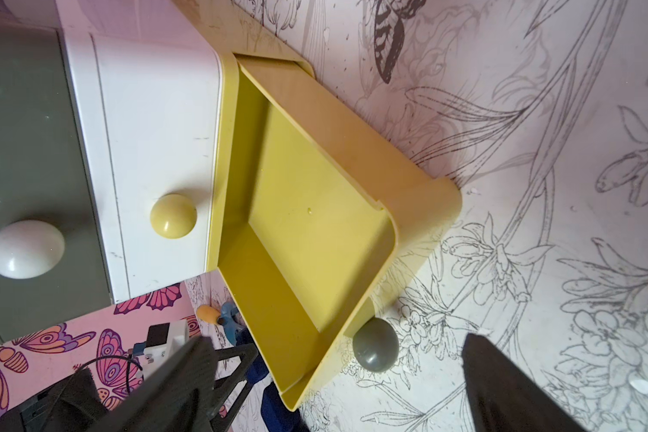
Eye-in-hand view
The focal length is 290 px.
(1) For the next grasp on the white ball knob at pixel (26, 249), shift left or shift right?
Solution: Left
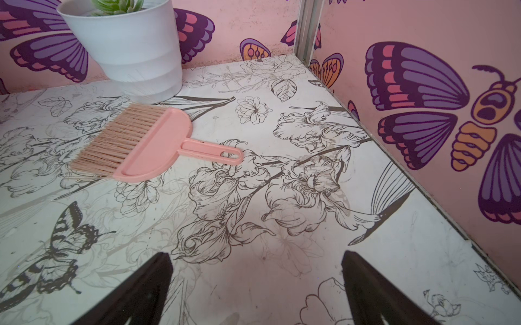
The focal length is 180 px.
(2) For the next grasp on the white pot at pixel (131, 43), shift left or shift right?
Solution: Left
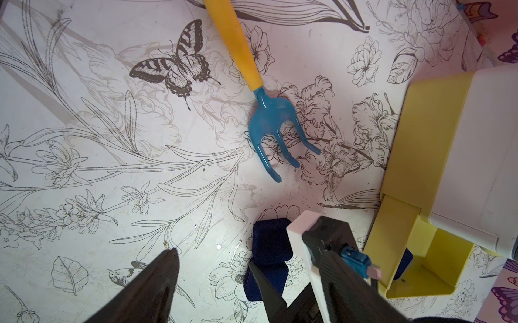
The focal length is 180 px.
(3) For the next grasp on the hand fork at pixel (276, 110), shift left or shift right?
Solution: Right
